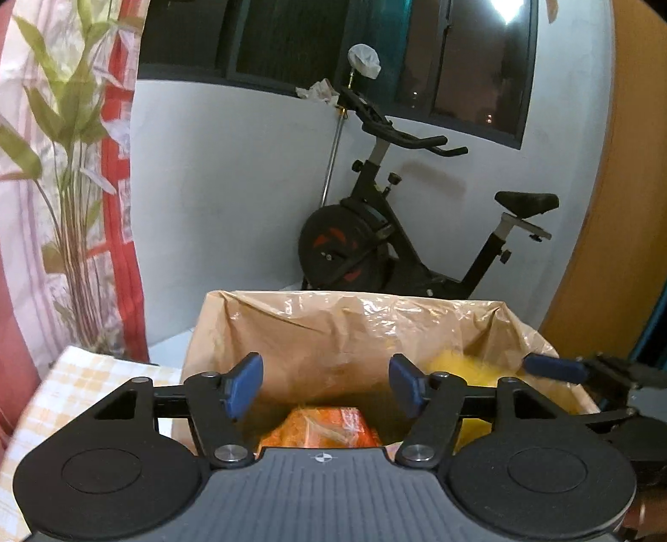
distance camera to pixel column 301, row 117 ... 132 cm
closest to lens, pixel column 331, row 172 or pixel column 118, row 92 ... pixel column 118, row 92
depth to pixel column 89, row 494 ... 3 cm
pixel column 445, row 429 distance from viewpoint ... 7 cm
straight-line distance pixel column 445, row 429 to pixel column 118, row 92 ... 70 cm
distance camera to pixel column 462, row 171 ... 126 cm
